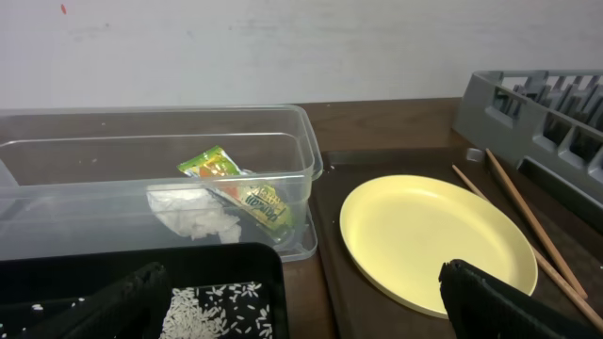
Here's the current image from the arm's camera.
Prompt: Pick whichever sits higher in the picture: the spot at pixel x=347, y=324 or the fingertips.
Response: The fingertips.

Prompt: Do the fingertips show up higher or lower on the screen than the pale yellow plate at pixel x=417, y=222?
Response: Lower.

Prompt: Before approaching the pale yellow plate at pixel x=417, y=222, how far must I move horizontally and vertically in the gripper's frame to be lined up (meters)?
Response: 0.126m to the right, then 0.128m down.

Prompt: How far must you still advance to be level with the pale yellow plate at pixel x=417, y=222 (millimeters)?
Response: Approximately 207mm.

